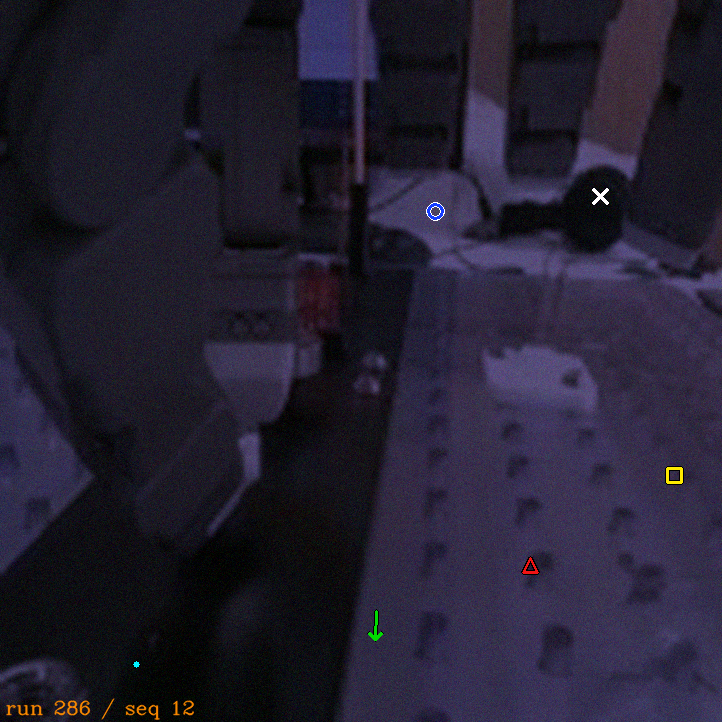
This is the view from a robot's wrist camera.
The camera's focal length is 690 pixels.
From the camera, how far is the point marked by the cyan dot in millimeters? 114
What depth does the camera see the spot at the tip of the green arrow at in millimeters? 131
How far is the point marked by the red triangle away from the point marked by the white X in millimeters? 939
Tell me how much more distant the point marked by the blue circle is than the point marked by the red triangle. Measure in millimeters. 1070
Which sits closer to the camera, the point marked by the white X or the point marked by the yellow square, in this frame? point marked by the yellow square
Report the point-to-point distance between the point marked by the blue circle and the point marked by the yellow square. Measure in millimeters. 1051
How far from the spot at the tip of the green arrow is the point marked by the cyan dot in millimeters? 44
